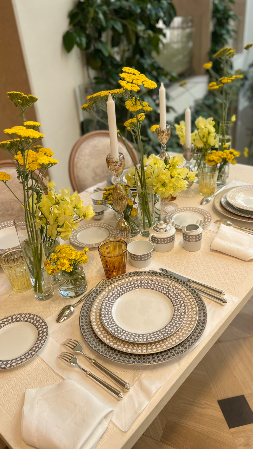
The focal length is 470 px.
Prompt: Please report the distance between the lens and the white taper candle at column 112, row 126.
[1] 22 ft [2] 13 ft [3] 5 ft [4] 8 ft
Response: [3]

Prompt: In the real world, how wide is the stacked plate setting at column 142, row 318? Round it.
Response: 1 ft

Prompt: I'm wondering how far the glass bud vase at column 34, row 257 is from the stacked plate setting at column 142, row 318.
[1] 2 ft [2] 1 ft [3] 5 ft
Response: [2]

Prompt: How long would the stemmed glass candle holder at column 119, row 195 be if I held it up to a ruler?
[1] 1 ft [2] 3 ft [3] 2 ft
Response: [1]

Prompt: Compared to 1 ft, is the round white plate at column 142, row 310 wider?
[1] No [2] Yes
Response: [1]

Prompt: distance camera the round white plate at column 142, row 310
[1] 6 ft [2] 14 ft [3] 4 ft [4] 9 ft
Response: [3]

